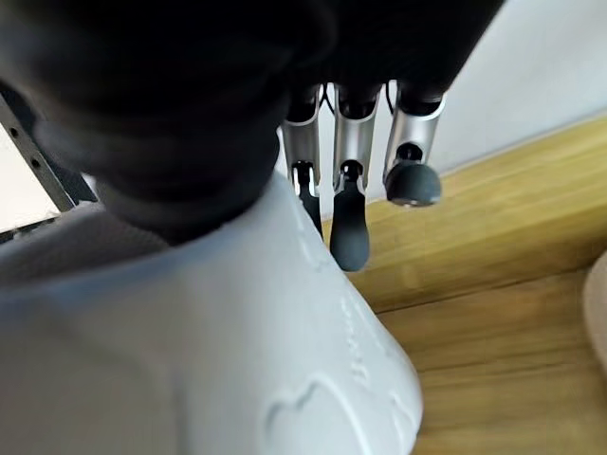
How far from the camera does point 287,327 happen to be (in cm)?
6.3

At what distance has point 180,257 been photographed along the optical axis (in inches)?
2.24

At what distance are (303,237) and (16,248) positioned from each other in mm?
61

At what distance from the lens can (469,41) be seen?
0.062 meters

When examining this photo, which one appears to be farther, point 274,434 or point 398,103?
point 398,103

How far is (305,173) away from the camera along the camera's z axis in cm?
14.4

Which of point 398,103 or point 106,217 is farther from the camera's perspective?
point 398,103

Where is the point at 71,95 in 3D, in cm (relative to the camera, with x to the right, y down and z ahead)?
(-3.0, -2.0, 4.0)

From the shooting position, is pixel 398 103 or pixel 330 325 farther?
pixel 398 103

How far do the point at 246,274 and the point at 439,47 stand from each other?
0.205ft

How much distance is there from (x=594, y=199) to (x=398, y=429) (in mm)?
137

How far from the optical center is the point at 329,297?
7.9 centimetres

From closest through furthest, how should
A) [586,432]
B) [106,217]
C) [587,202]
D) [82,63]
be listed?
[82,63]
[106,217]
[586,432]
[587,202]

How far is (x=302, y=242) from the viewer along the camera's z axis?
78mm

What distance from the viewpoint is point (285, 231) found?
74mm

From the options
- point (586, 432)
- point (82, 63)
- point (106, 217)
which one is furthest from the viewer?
point (586, 432)

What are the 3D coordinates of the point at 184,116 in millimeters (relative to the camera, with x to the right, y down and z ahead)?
(-17, -20, 48)

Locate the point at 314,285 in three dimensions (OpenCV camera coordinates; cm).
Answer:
(0.6, 1.1, 7.5)

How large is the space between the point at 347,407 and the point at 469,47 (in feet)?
0.282

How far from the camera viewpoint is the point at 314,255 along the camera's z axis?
0.080 meters

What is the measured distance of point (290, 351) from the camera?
0.062 meters

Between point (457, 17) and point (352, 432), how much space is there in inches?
3.58
